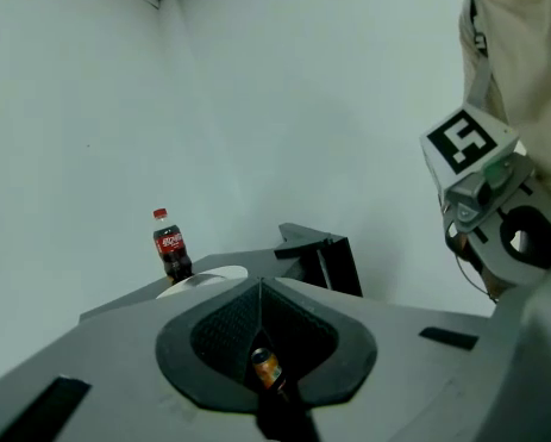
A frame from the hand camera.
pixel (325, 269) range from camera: 0.318 m.
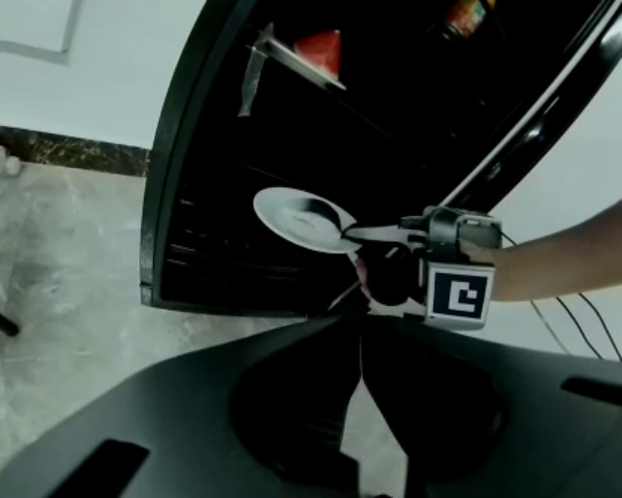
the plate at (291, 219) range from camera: 0.280 m.
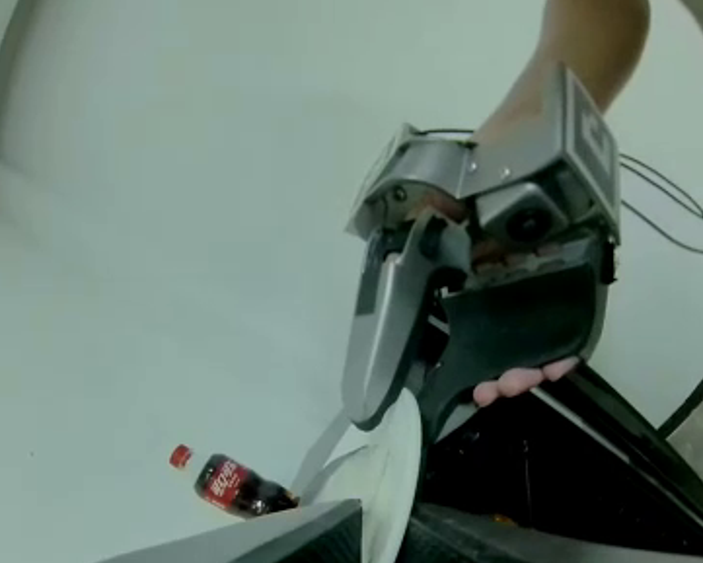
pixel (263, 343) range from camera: 0.696 m.
